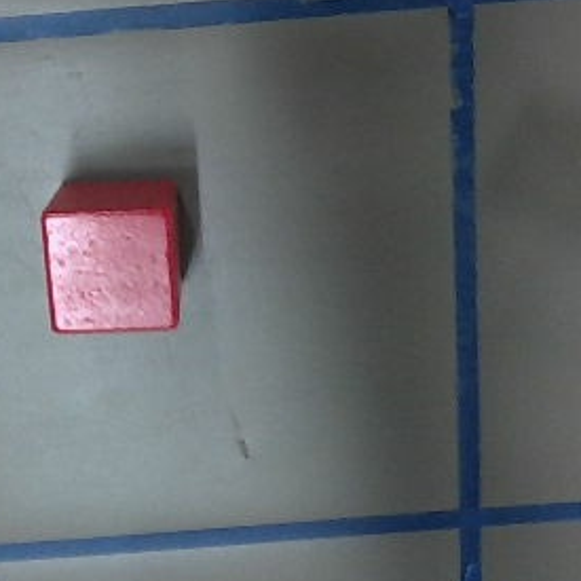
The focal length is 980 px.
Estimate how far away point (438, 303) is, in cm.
42.8
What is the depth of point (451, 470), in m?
0.451
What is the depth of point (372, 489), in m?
0.453
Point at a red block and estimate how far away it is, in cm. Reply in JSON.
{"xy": [110, 231], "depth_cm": 36.6}
